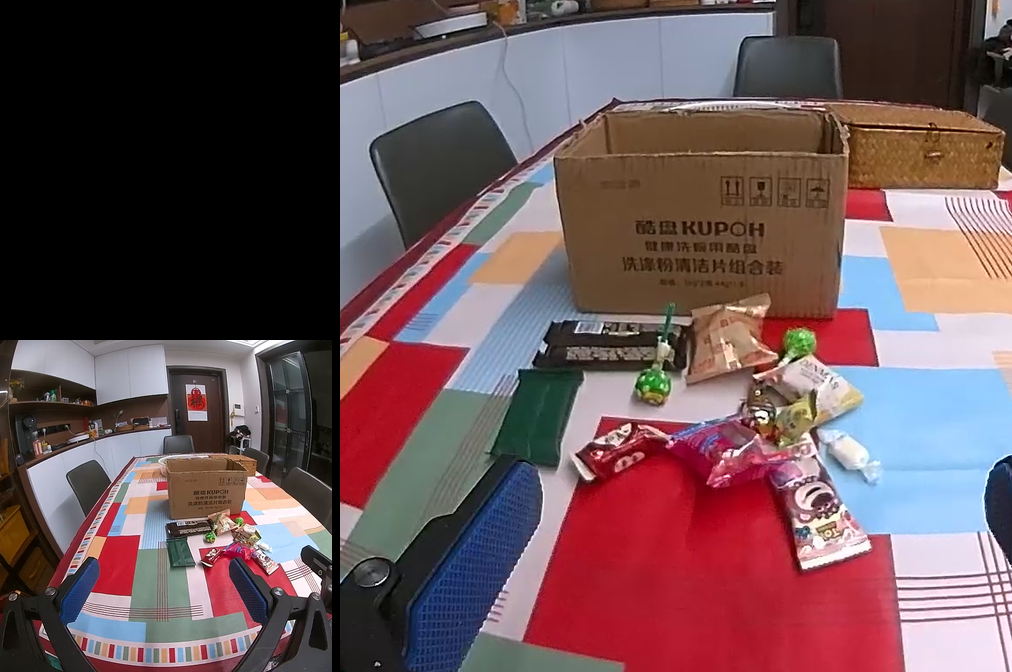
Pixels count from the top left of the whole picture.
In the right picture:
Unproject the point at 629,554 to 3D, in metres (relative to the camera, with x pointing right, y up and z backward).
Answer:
(-0.028, -0.120, -0.283)

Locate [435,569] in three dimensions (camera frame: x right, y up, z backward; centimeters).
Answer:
(-4.0, -3.7, -7.5)

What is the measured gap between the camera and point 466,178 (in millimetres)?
1051

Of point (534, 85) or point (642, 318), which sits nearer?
point (642, 318)

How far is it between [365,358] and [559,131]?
6.170ft

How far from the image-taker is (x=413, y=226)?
934 millimetres

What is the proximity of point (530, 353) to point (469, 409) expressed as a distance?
77 millimetres

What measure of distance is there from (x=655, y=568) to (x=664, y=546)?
0.015 m

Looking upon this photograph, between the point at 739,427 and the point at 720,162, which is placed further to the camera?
the point at 720,162

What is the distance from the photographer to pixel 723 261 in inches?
16.80

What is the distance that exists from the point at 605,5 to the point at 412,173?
1.515 m

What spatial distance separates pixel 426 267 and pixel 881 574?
57.1cm

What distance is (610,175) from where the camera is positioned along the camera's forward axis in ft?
1.306

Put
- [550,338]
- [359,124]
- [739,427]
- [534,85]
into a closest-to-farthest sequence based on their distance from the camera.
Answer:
[739,427], [550,338], [359,124], [534,85]

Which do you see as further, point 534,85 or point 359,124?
point 534,85

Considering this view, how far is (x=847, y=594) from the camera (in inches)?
9.64

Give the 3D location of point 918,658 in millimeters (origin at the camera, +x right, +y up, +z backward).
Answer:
(108, -158, -207)

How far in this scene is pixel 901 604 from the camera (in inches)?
9.19

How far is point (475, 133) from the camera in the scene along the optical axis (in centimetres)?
108.9

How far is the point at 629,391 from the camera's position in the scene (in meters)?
0.395

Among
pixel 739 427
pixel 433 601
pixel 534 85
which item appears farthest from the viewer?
pixel 534 85

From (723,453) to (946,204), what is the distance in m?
0.528

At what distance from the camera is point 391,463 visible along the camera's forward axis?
0.347 metres
